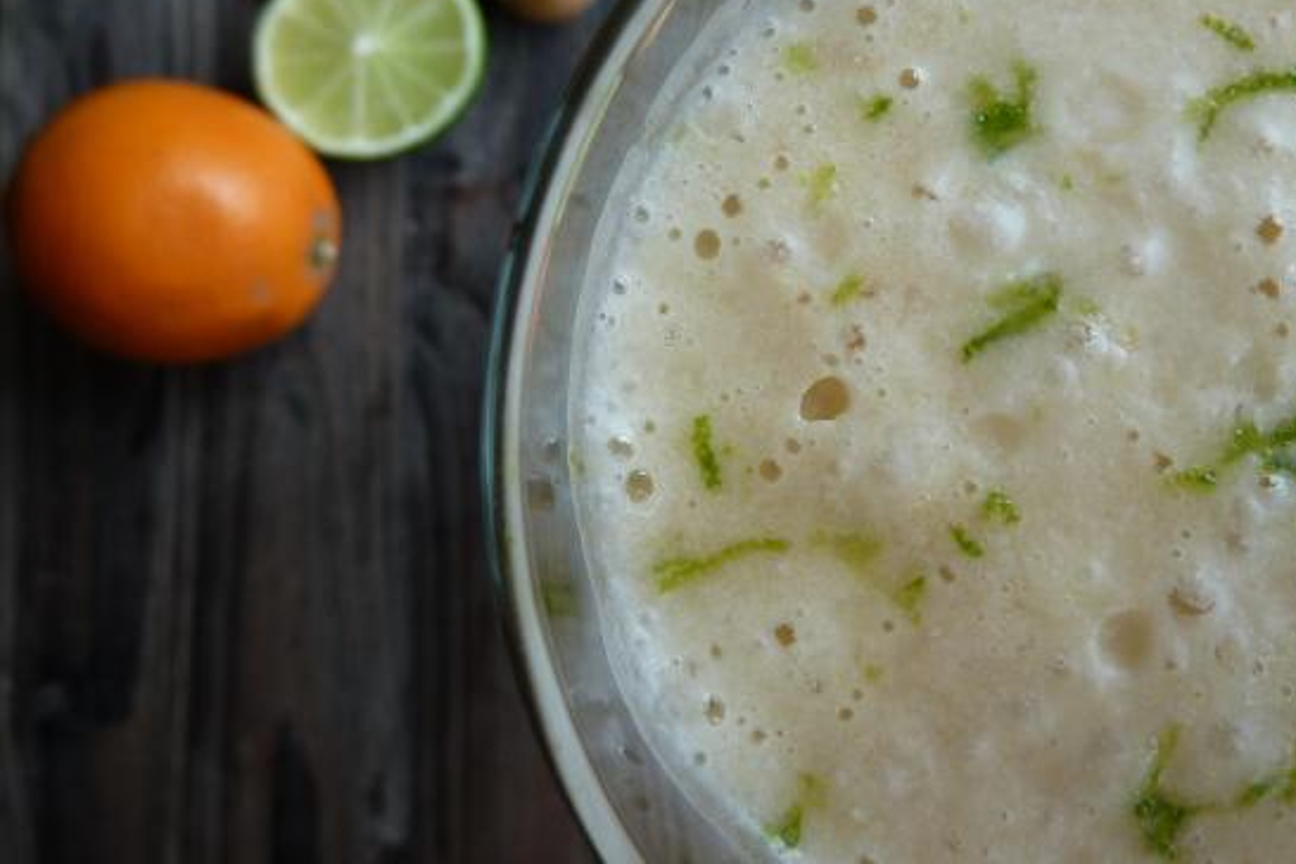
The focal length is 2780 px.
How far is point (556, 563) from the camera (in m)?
0.443
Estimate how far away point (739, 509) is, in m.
0.442
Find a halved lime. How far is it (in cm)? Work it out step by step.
Pixel: (369, 48)
Edge pixels: (262, 98), (473, 1)
Size in the image = sqrt((473 - 262)^2 + (98 - 1)^2) = 232 px
Physical size: about 4.5 cm
Distance from the camera = focal length * physical size / size in the image = 2780 * 4.5 / 232 = 53.9 cm
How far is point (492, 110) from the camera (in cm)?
55.1
